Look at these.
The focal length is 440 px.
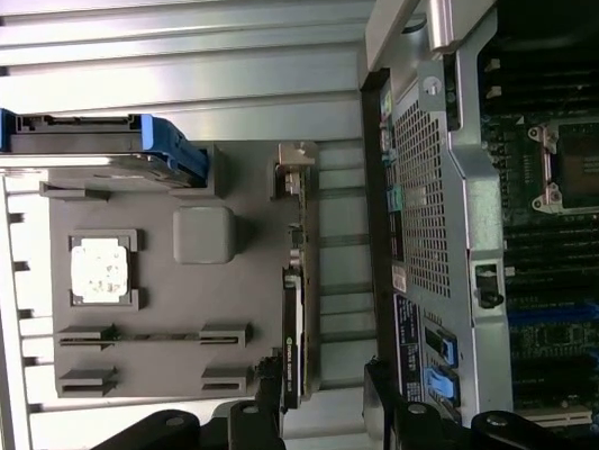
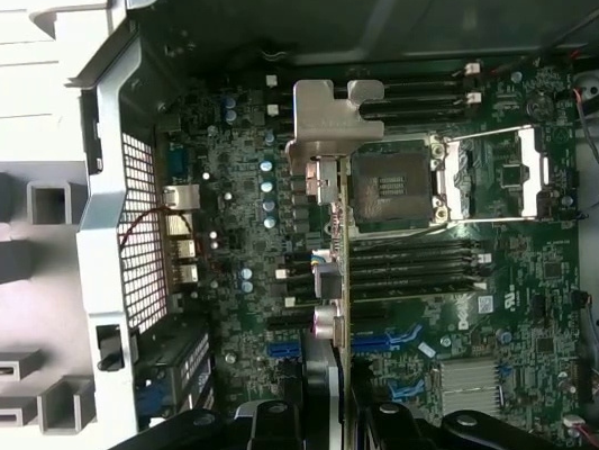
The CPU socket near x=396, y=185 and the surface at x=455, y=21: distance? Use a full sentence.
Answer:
The CPU socket near x=396, y=185 and the surface at x=455, y=21 sit about 112 mm from each other.
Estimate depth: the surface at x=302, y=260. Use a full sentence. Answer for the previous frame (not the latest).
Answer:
Relative to the camera, the surface at x=302, y=260 sits at a depth of 287 mm.
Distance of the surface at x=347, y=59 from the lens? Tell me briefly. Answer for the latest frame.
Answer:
The surface at x=347, y=59 sits 325 mm from the camera.
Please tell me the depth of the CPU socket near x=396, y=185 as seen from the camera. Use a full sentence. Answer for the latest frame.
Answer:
Relative to the camera, the CPU socket near x=396, y=185 sits at a depth of 329 mm.
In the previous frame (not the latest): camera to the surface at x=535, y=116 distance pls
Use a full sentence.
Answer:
The surface at x=535, y=116 appears at a camera distance of 349 mm.
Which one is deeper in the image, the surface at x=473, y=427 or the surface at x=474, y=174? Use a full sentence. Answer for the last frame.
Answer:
Checking the surface at x=474, y=174 against the surface at x=473, y=427, the farther from the camera turns out to be the surface at x=474, y=174.
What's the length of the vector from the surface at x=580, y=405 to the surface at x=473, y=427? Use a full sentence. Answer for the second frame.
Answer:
distance from the surface at x=580, y=405 to the surface at x=473, y=427 is roughly 315 mm
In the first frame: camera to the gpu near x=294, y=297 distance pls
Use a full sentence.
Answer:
From the lens, the gpu near x=294, y=297 is about 285 mm away.
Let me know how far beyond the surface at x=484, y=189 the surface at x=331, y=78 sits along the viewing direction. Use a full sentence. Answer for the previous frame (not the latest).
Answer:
The distance from the camera to the surface at x=331, y=78 exceeds that to the surface at x=484, y=189 by 168 mm.
